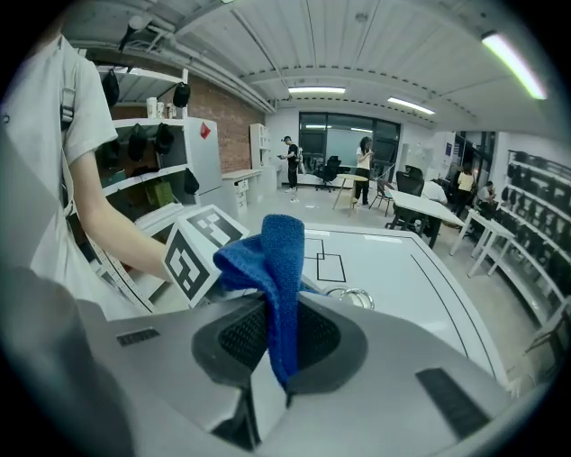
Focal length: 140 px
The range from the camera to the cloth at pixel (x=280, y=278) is 0.091 metres.
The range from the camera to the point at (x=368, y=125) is 3.286 metres.
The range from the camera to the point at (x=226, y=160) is 2.516 metres.
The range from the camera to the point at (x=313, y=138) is 3.919 metres.
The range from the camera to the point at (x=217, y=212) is 0.148 metres.
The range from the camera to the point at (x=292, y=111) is 3.511 metres.
